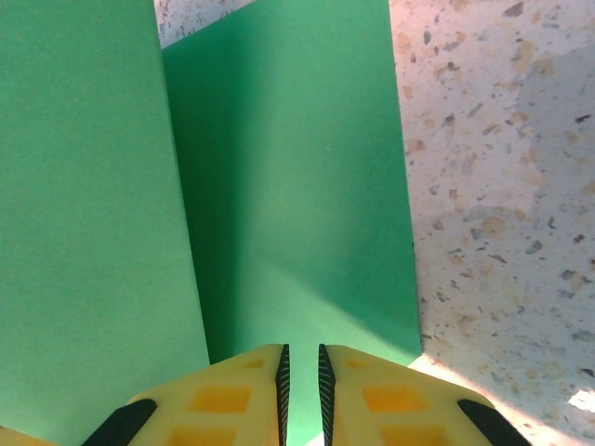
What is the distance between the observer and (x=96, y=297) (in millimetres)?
75

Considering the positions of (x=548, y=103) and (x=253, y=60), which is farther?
(x=253, y=60)

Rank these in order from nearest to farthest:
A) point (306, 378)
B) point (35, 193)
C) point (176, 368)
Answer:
1. point (35, 193)
2. point (176, 368)
3. point (306, 378)

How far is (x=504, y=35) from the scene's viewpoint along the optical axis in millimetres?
70

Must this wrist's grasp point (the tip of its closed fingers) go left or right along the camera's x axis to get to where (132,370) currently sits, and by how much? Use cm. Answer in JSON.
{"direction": "left", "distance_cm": 4.1}

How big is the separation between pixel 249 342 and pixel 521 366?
3.10 inches

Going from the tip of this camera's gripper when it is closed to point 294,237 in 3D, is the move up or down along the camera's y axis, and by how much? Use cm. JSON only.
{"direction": "up", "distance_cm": 3.2}

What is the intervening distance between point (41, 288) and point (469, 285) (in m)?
0.091

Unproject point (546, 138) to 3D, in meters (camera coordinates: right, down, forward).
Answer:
(0.048, -0.017, 0.070)

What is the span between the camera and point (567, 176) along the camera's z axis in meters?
0.070

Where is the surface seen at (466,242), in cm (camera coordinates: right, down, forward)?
(3.9, 0.4, 8.4)

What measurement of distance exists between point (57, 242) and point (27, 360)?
0.081 feet

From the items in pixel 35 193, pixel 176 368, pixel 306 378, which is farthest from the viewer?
pixel 306 378

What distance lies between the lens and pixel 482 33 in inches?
2.83

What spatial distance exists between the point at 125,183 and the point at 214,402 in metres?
0.046

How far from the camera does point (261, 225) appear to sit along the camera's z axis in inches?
4.38

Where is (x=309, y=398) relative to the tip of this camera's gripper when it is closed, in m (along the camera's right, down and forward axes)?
(0.002, 0.021, 0.024)

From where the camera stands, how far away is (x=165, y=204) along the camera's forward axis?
0.079m

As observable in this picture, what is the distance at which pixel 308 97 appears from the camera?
0.093 metres

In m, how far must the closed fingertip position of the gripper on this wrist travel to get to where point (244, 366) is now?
0.022

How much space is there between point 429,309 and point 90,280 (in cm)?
7.9

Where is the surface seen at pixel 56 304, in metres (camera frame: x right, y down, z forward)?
(-0.047, 0.015, 0.070)

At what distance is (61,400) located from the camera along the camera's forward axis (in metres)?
0.078

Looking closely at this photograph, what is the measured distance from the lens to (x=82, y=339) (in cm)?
7.6

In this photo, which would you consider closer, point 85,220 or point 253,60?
point 85,220

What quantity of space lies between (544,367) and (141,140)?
99 millimetres
